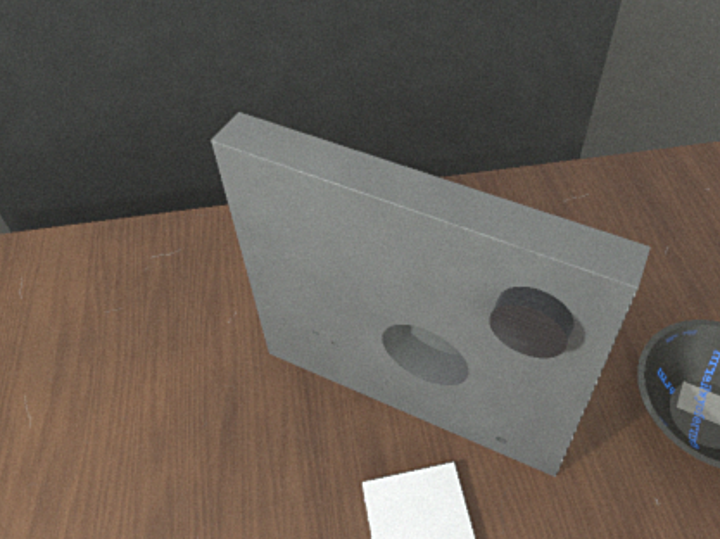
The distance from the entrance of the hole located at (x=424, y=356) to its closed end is 0.9 inches.
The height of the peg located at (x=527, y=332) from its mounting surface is 0.4 inches.
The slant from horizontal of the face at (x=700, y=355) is 50°.
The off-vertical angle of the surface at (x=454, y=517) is 90°.
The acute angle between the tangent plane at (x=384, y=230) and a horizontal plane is 90°.
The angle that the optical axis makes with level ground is 51°.
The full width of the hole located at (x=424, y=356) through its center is 2.0 inches.
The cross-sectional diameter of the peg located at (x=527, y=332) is 1.4 inches.
